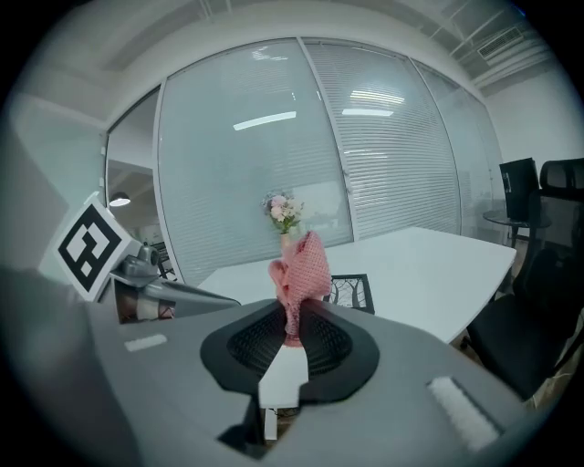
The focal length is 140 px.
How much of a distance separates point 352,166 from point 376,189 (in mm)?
169

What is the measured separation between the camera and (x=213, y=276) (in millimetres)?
568

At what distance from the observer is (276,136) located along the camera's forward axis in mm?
593

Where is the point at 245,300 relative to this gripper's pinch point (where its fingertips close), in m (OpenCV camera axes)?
(-0.133, 0.147, 0.256)

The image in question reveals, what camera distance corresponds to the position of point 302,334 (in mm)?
95

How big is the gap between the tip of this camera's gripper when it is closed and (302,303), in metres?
0.02

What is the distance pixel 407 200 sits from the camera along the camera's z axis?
62.8cm

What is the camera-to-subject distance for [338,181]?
0.63 meters

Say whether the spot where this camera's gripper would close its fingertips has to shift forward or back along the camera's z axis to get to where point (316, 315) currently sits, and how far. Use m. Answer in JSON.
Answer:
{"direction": "back", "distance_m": 0.026}

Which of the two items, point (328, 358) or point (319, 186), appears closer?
point (328, 358)

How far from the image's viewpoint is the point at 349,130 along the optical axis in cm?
57.8

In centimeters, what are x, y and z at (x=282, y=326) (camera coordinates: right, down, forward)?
(-0.9, 7.5, 9.5)

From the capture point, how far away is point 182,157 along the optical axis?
59.4cm

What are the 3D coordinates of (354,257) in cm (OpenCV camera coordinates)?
(23.4, 10.0, 49.8)

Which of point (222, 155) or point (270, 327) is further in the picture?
point (222, 155)

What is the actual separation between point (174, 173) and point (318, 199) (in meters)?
0.82

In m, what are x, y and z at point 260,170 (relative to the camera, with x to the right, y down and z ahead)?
(-0.159, -0.296, 0.620)

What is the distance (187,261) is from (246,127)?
0.81 meters

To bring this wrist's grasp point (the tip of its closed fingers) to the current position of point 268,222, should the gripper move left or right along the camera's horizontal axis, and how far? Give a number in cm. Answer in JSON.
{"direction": "left", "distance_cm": 11.4}

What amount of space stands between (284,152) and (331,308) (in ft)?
2.24

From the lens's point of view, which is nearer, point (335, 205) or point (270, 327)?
point (270, 327)

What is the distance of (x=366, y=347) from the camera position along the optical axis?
4.3cm

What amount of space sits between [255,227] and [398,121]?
1011 millimetres

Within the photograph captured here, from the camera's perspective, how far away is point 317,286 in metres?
0.10

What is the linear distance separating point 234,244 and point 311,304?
66.5cm
